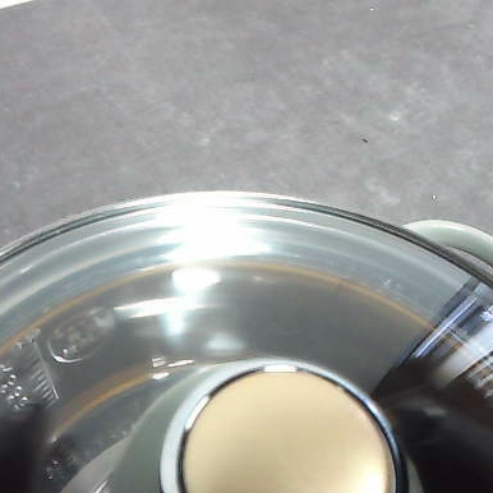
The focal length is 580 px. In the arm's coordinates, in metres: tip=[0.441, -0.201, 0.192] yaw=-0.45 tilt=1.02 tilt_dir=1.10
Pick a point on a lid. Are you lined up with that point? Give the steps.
Lid: pixel (111, 303)
Spot straight below the gripper: (225, 414)
Offset right in the image ≈ -0.039 m
Offset up in the image ≈ 0.064 m
Image right, in the arm's axes = (cos(yaw), sin(yaw)) = (cos(-0.45), sin(-0.45)) = (0.900, -0.435)
Image up, in the arm's axes = (-sin(yaw), cos(yaw)) = (0.435, 0.900)
Move = offset right × image right + offset up × image up = -0.039 × (0.900, -0.435) + 0.064 × (0.435, 0.900) = (-0.007, 0.075) m
New position = tip + move = (0.441, -0.201) + (-0.007, 0.075) = (0.434, -0.126) m
Length of the move = √((-0.007)² + 0.075²) = 0.075 m
Lined up (within 0.02 m)? 0.075 ≥ 0.02, so no
